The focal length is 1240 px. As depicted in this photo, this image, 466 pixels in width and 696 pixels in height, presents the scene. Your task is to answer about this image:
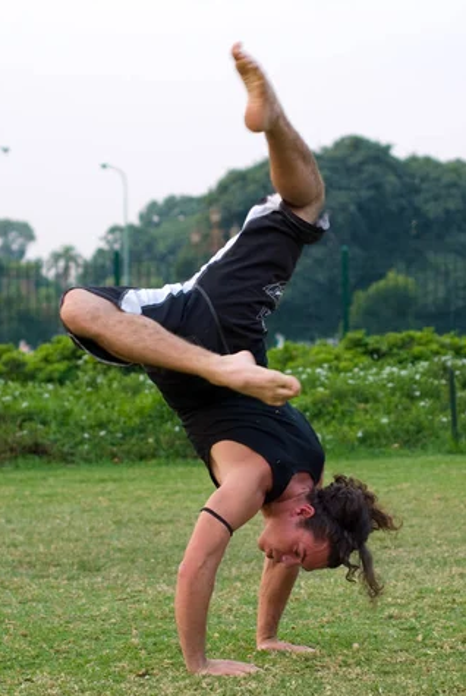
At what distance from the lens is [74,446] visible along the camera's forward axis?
44.4 feet

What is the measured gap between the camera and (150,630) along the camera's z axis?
5367 mm

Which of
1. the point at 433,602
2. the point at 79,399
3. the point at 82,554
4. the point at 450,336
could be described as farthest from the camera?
the point at 450,336

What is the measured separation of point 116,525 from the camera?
9.04 metres

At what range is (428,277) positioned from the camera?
18994mm

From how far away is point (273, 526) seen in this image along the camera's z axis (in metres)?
4.86

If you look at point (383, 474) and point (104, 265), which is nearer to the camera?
point (383, 474)

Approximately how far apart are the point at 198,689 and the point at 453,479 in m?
7.27

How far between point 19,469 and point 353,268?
7.83m

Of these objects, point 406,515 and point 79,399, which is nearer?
point 406,515

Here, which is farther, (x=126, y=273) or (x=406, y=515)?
(x=126, y=273)

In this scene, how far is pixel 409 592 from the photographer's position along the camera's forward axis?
245 inches

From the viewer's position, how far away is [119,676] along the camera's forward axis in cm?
451

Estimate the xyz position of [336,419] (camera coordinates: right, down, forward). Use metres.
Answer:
(1.18, 0.82, 14.19)

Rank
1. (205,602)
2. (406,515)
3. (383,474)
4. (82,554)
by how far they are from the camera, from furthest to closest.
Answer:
(383,474), (406,515), (82,554), (205,602)

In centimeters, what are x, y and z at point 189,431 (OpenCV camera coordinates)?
(-18, 34, 507)

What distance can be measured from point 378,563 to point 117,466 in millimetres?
6263

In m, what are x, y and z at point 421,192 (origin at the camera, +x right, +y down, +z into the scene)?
(6.60, -5.44, 43.38)

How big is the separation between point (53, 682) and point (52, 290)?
47.9 ft

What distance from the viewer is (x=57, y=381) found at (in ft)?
52.4

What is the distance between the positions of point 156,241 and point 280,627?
171ft

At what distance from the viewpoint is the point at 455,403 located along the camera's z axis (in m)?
13.9

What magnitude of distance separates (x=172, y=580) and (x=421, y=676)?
2611mm
